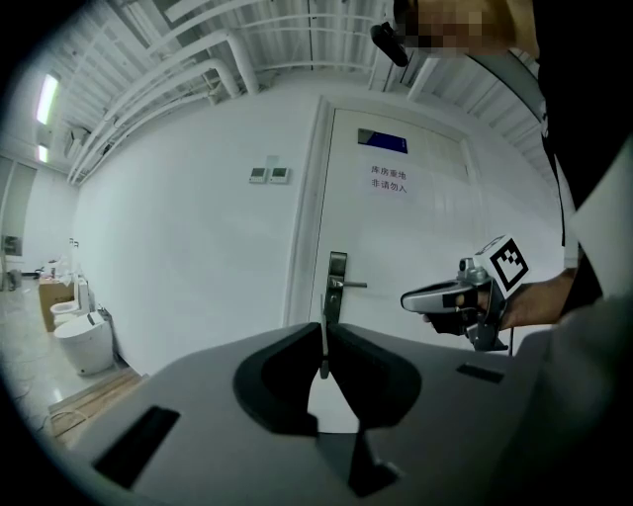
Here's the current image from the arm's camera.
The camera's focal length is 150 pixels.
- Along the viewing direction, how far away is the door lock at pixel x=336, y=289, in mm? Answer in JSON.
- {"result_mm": 627}
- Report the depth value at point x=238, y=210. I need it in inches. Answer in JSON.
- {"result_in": 26.5}
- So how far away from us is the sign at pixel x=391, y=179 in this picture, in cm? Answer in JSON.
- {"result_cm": 66.6}
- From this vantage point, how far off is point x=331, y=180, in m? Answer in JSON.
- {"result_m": 0.673}
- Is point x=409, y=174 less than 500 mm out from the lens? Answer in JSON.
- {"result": false}
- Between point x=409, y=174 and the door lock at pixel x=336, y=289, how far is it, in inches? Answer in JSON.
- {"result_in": 27.5}
